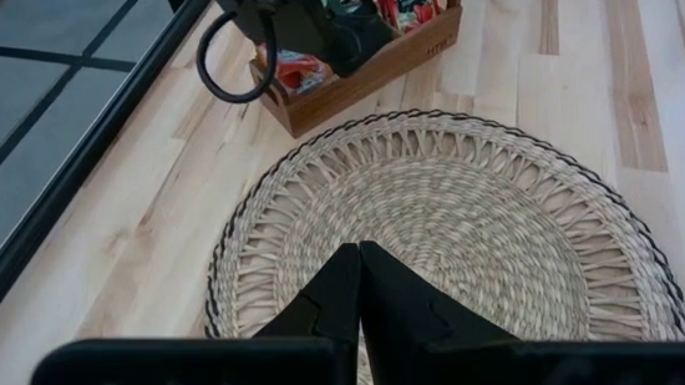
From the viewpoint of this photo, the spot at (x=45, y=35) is 209 cm away.
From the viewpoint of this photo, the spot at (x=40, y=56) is 200 cm away.
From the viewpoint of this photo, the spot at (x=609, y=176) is 38 cm away.
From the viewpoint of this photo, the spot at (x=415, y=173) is 40 cm away.
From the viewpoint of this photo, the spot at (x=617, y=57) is 47 cm away.
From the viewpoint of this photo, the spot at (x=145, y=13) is 212 cm away.
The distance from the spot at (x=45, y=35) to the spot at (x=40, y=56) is 18 cm.
